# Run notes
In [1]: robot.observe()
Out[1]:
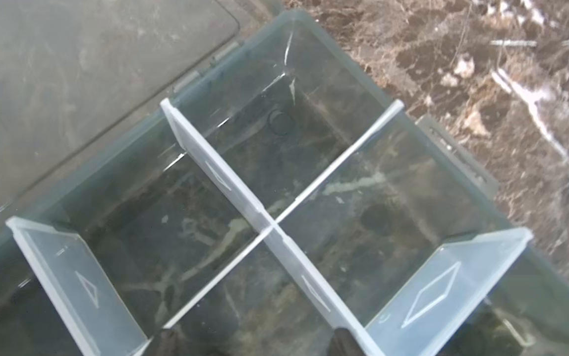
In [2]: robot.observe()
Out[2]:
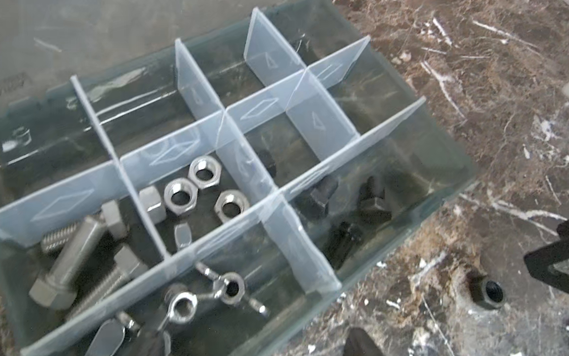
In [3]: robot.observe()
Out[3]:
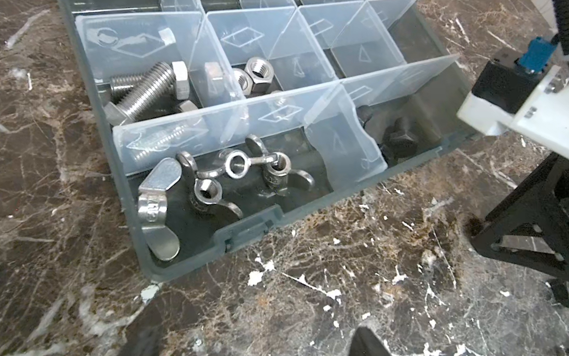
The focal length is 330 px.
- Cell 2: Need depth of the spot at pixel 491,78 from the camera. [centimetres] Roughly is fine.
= 39
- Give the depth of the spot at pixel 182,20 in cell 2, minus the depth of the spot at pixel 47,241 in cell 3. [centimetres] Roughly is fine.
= 14
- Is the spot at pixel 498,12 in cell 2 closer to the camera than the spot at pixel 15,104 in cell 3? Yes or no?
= no
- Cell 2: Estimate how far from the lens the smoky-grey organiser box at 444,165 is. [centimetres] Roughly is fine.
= 28
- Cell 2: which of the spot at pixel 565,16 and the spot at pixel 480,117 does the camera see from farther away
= spot at pixel 565,16
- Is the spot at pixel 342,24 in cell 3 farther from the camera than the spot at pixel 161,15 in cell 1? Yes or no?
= yes
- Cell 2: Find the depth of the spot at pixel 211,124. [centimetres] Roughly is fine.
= 22
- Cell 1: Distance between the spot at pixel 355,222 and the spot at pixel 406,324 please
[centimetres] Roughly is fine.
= 5
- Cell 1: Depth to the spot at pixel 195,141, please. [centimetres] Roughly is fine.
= 13
